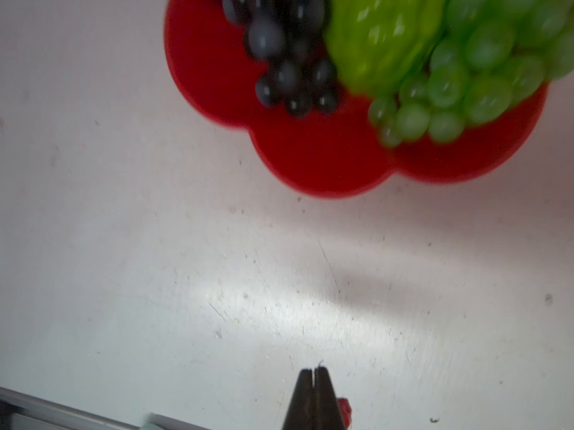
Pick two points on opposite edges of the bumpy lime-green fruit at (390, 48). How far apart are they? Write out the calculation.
Real size ≈ 5.6 cm
Opposite edges: (327, 48), (432, 48)
Apparent size = 432 - 327 = 105 px
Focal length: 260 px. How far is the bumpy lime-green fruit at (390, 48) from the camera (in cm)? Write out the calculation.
Distance = focal length × real size / apparent size = 260 × 5.6 / 105 = 13.9 cm
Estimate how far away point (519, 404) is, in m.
0.201
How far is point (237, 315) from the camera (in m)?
0.221
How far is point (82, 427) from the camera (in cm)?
25.2
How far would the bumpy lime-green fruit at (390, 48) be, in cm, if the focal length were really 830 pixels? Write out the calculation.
Distance = focal length × real size / apparent size = 830 × 5.6 / 105 = 44.3 cm
